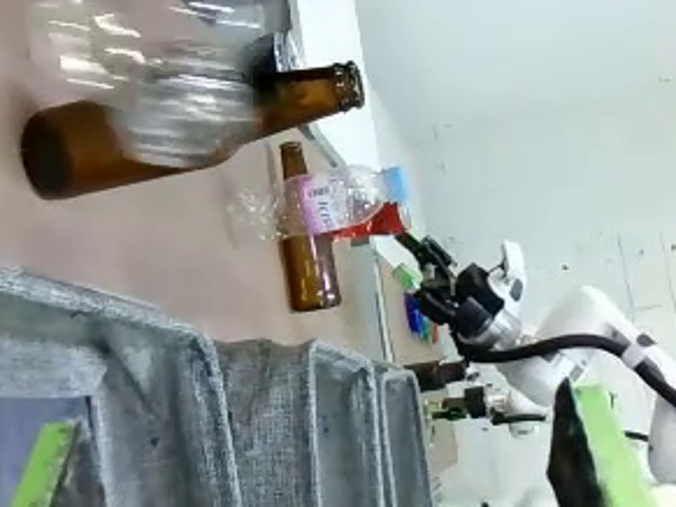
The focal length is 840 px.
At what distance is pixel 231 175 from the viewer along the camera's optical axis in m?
0.802

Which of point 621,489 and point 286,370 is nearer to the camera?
point 621,489

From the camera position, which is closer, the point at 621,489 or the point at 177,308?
the point at 621,489

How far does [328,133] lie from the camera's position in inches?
54.57

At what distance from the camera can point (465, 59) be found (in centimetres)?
345.3

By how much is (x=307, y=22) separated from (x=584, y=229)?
111.92 inches

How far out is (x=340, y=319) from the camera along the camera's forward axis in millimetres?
1154

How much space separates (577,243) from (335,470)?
332.6 centimetres

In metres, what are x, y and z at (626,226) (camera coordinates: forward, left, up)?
(3.855, -1.370, 0.114)

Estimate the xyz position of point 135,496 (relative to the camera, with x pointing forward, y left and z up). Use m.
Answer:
(0.480, 0.119, -0.146)

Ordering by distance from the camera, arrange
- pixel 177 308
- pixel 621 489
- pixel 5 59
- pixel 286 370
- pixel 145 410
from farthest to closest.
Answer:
pixel 177 308 > pixel 286 370 > pixel 145 410 > pixel 5 59 > pixel 621 489

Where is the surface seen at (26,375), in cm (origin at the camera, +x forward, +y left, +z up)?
(41.1, 15.9, -6.4)

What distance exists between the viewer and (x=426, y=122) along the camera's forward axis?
4030 millimetres

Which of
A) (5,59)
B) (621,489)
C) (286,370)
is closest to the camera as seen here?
(621,489)

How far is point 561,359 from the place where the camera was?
1147mm

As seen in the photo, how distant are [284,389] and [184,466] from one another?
8.8cm

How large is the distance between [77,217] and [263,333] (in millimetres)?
341

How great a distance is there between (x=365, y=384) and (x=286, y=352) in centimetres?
26.6

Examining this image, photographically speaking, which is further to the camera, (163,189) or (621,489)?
(163,189)

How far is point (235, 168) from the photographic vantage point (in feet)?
2.677

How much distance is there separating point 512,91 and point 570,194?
1.906 ft

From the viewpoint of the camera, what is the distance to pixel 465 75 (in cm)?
357.4

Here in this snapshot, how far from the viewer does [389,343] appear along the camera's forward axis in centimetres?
207.0
